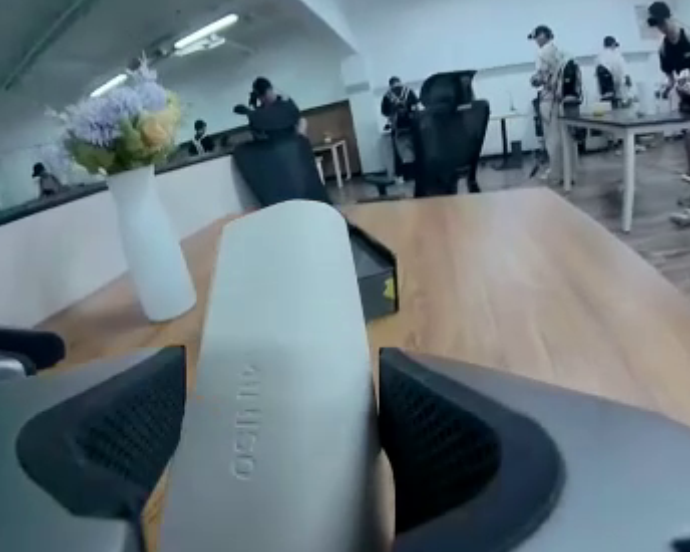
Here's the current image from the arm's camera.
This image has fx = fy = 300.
Query: Where along the depth axis is the case near x=269, y=372, counting from the camera in feet? Format: JSON
Result: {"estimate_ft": 0.3}
Query: What is the depth value of the spot at pixel x=352, y=376 in feet? Format: JSON
Result: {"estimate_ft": 0.3}
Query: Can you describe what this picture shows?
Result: A gripper holds a pale, elongated object with rounded edges over a wooden table with a vase of flowers, while several people stand in the room behind.
Query: I need the actual distance from the case near x=269, y=372 to the spot at pixel x=333, y=480, not the on-screen one. Use feet. Format: JSON
Result: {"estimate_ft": 0.1}
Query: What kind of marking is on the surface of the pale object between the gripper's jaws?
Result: Embossed lettering
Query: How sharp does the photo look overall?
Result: It looks somewhat soft and blurry, with little fine detail.
Query: In this picture, how far from the camera is the spot at pixel x=229, y=79 in feet? Format: JSON
Result: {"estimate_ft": 14.3}
